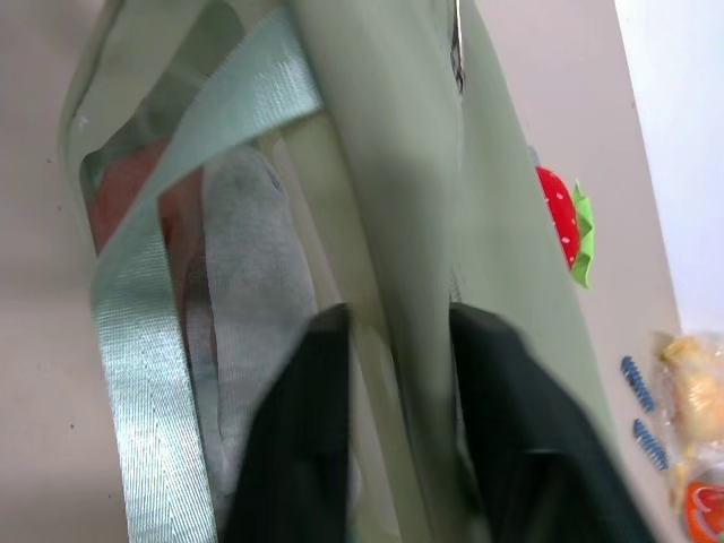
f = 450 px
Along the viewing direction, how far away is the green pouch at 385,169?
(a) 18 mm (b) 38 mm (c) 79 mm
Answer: (c)
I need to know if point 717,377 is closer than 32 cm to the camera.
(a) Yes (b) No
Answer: (b)
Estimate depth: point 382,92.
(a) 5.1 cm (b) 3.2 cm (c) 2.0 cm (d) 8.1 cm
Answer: (d)
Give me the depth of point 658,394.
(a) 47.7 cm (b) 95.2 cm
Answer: (a)
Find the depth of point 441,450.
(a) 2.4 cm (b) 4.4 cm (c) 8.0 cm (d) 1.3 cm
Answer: (c)
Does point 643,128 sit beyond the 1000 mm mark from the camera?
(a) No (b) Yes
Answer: (a)
